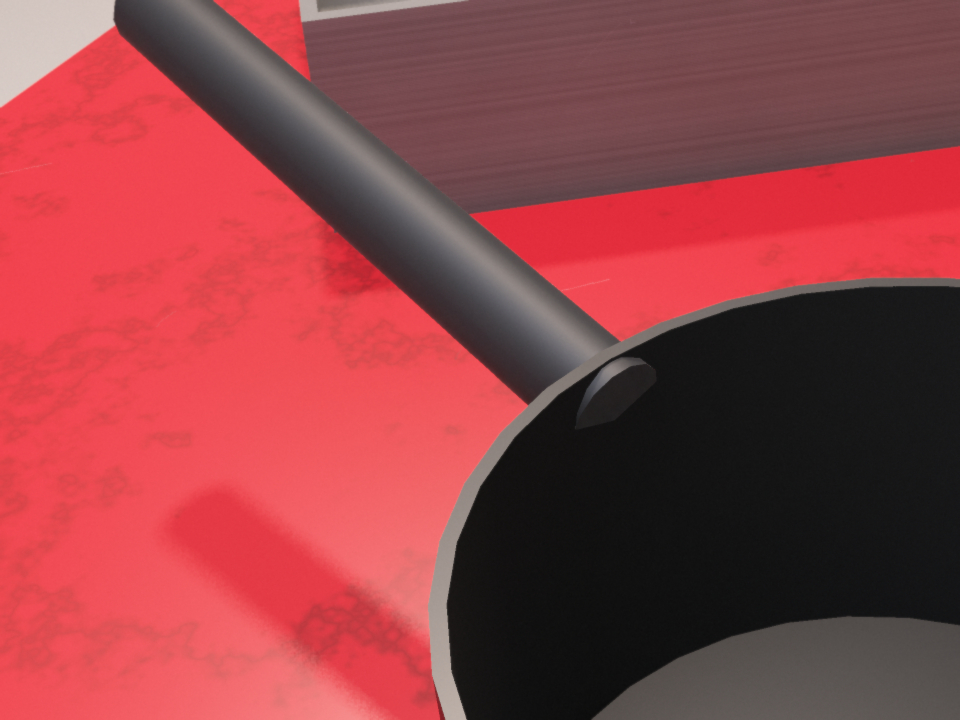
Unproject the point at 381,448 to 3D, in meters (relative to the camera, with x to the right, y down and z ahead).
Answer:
(-0.027, 0.024, 0.440)

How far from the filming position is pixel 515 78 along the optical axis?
504mm

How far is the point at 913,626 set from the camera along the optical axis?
1.212ft

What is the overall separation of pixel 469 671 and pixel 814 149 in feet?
0.99

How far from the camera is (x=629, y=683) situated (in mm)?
361

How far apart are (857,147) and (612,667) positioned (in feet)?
0.82

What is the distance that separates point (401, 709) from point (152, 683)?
6.0cm

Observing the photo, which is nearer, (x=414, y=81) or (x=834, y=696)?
(x=834, y=696)

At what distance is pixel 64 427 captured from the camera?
45.8 centimetres

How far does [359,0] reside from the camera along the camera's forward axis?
66.3cm

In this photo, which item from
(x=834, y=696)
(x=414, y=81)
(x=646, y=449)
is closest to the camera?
(x=646, y=449)

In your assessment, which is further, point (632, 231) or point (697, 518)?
point (632, 231)

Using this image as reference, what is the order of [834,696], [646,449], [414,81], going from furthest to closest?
[414,81], [834,696], [646,449]

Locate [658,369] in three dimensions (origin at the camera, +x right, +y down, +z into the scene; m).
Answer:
(0.035, 0.002, 0.318)

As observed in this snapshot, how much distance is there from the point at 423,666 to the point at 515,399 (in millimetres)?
100

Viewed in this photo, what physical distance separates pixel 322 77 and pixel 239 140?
127mm

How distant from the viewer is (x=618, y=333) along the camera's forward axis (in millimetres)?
473

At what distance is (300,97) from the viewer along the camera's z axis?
36.3cm

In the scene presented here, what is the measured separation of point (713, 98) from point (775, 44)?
0.084 feet

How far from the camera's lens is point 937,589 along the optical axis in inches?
14.34

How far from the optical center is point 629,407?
31.8 cm

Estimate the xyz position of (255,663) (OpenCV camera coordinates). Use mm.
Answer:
(-53, 71, 381)

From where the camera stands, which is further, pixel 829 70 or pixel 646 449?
pixel 829 70
